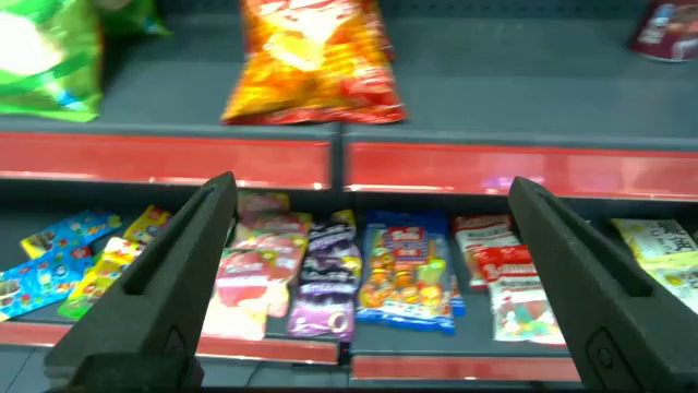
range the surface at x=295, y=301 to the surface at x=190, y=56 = 394 millimeters.
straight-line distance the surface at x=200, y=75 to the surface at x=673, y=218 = 896 millimeters.
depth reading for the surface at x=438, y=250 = 640 millimeters.
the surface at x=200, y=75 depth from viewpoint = 359 millimeters.
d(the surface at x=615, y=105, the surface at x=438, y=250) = 373 millimeters.
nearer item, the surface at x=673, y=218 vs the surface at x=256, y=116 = The surface at x=256, y=116.
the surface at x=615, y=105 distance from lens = 317 millimeters.
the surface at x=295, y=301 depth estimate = 599 millimeters.
